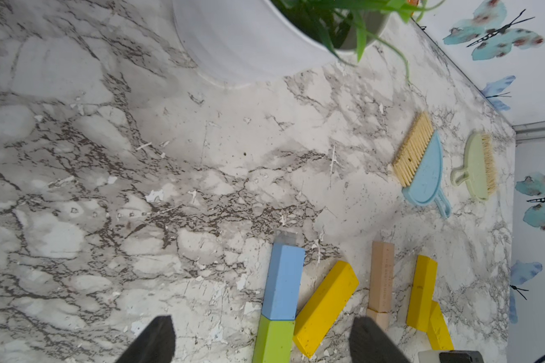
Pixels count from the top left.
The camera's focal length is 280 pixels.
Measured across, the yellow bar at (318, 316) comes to 3 cm.
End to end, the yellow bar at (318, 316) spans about 9 cm.
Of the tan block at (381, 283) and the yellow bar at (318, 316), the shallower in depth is the yellow bar.
